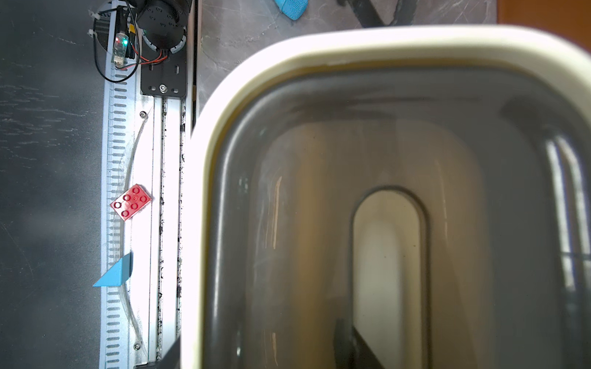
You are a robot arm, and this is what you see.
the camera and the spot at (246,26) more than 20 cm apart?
yes
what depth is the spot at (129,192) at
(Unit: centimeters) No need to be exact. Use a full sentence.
The spot at (129,192) has a depth from the camera of 35 cm.
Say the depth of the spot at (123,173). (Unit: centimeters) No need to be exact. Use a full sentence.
The z-distance from the camera to the spot at (123,173) is 37 cm.
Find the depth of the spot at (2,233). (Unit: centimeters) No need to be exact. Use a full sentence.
In this image, the depth of the spot at (2,233) is roughly 31 cm.
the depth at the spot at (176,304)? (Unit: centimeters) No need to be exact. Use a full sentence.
From where the picture was taken, the spot at (176,304) is about 39 cm away.
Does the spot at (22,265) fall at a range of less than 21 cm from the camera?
no
